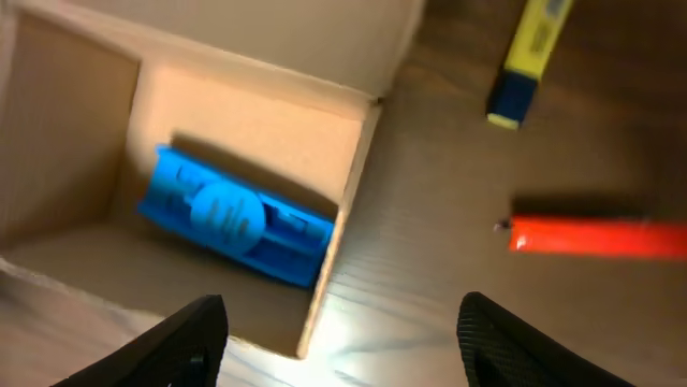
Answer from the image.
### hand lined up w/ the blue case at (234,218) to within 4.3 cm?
no

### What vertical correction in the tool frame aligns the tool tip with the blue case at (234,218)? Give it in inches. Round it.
2 in down

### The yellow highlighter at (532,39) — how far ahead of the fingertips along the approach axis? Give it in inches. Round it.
7 in

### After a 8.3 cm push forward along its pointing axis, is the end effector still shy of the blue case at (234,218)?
yes

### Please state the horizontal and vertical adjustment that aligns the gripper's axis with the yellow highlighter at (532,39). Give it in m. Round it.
0.13 m to the right, 0.07 m up

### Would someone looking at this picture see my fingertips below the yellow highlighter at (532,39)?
yes

